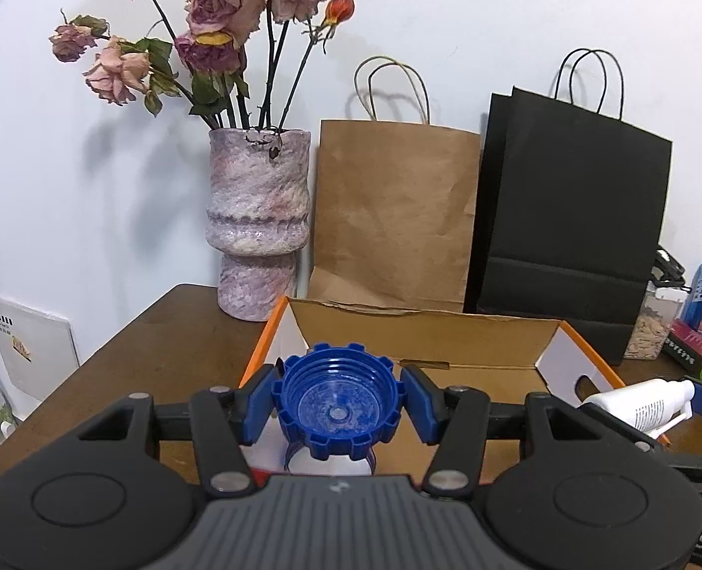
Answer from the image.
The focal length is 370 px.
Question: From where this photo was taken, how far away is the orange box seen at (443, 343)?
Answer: 412 millimetres.

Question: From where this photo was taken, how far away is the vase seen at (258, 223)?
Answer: 414 millimetres.

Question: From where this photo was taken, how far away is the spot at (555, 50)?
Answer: 401 millimetres.

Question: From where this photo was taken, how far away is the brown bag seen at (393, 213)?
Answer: 454 millimetres.

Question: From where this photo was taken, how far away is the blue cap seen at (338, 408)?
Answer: 143 millimetres.

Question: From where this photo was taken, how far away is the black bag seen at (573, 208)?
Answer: 383 millimetres.

